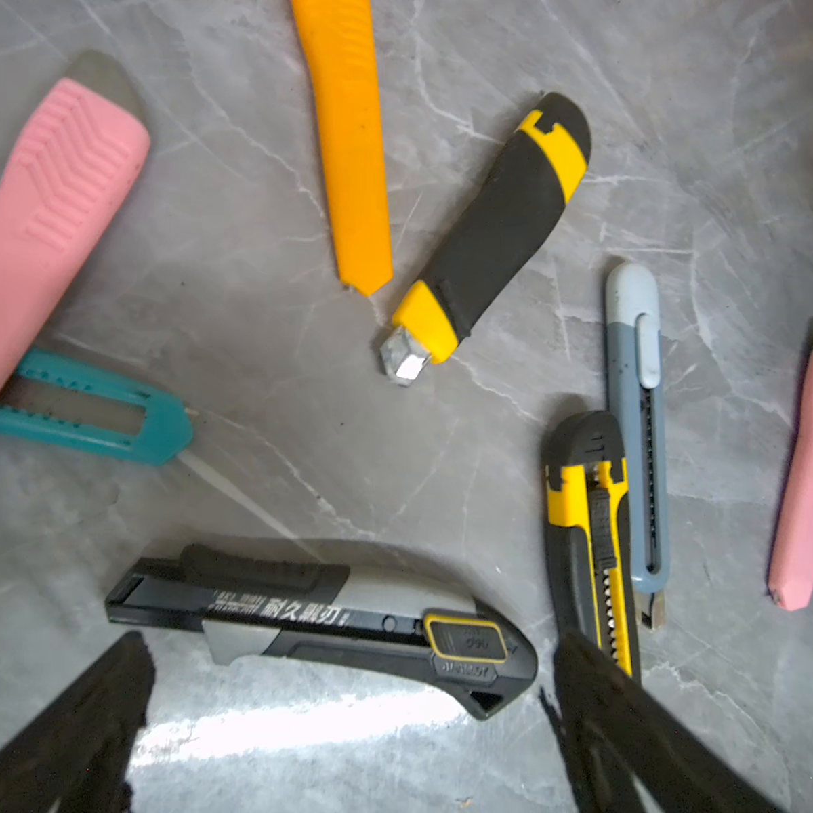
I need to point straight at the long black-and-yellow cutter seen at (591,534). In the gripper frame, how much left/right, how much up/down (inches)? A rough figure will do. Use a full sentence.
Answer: It's 4 inches to the right and 2 inches down in the gripper's frame.
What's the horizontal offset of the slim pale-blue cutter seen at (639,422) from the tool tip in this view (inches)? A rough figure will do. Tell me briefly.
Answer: Looks like 5 inches to the right.
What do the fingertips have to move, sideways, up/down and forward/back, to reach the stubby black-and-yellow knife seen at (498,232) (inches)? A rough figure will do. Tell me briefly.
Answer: 3 inches to the right, 2 inches up and 6 inches forward.
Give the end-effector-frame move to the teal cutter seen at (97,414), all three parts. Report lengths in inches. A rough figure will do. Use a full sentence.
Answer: The move is 3 inches to the left, 1 inch up and 3 inches forward.
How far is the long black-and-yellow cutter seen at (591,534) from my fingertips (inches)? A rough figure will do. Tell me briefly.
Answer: Around 6 inches to the long black-and-yellow cutter seen at (591,534).
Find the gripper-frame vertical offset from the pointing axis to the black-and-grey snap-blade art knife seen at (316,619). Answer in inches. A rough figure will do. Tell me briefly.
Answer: It's 2 inches down.
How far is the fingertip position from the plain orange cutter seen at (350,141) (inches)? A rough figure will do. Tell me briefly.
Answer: Something like 7 inches.
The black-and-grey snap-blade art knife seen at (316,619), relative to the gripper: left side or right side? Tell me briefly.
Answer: Left, as far as I can tell.
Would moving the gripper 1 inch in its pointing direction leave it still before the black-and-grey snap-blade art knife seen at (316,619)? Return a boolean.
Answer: true
